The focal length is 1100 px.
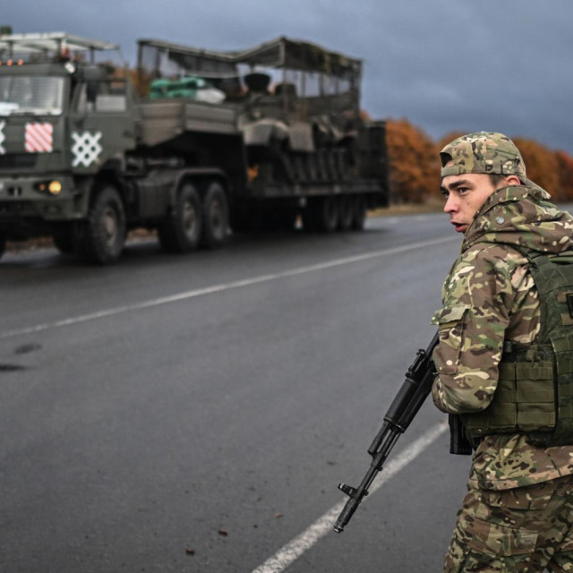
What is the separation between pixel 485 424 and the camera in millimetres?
2947

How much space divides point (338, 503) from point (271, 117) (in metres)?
15.6

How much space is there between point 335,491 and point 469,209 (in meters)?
2.74

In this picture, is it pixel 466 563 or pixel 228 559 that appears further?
pixel 228 559

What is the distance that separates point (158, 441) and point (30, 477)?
0.90 metres

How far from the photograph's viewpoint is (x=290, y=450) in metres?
6.12

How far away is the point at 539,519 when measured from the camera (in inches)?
116

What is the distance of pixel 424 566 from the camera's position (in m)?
4.49

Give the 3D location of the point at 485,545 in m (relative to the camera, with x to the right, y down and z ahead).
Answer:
(0.53, 0.69, 2.92)

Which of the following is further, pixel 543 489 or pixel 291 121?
pixel 291 121

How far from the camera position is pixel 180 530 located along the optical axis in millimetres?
4812

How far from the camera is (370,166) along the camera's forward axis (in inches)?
1030

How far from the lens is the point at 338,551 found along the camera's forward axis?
462cm

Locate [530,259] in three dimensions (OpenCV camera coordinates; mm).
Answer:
(646, -72, 2912)

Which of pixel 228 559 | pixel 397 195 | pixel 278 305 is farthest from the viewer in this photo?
pixel 397 195

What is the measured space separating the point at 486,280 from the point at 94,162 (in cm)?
1279

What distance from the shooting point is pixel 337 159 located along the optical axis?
78.2ft

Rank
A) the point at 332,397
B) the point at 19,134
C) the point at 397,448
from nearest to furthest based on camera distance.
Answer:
the point at 397,448, the point at 332,397, the point at 19,134

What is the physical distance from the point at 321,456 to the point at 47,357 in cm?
330

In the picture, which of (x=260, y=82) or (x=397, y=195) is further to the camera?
(x=397, y=195)

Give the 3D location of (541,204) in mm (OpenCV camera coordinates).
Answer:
(695, -224, 3000)

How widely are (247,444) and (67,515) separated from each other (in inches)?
57.7

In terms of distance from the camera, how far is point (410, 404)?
10.5 ft
